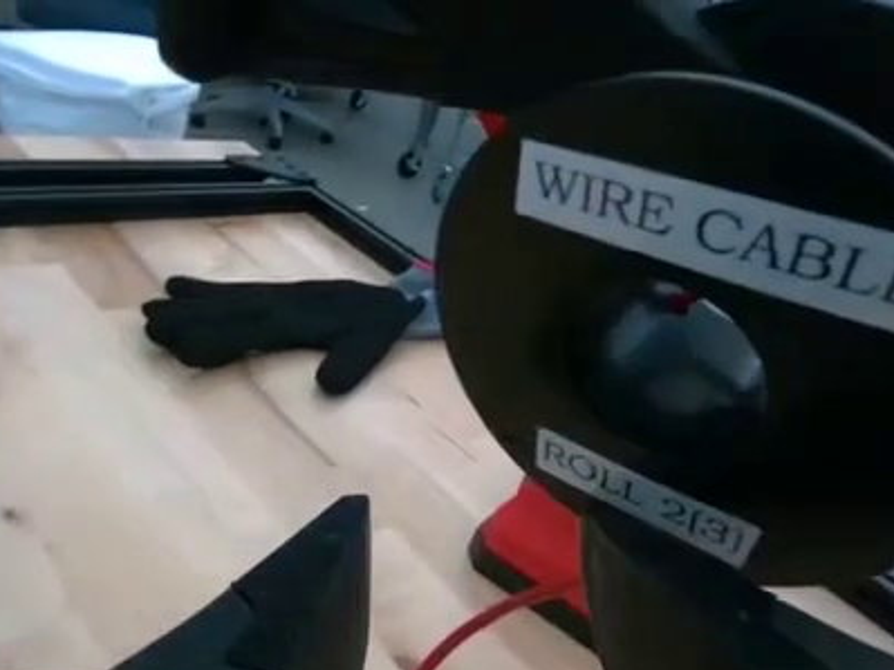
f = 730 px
Is the small black reel at <646, 359> to the gripper's left or to its right?
right
Tell me the distance between the camera and the small black reel at <646, 359>.
9.2 centimeters
